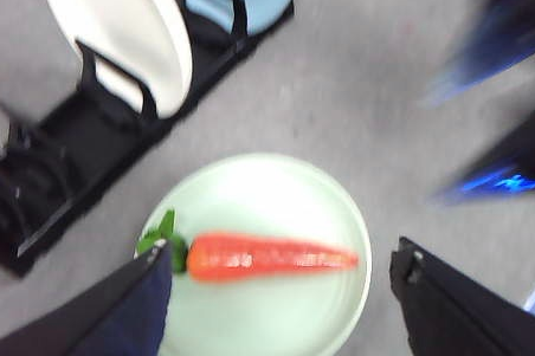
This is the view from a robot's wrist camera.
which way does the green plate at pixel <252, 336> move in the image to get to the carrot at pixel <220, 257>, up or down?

up

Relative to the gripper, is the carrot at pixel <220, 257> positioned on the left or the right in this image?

left

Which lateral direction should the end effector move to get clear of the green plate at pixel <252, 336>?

right

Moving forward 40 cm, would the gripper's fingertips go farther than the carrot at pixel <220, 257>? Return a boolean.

true

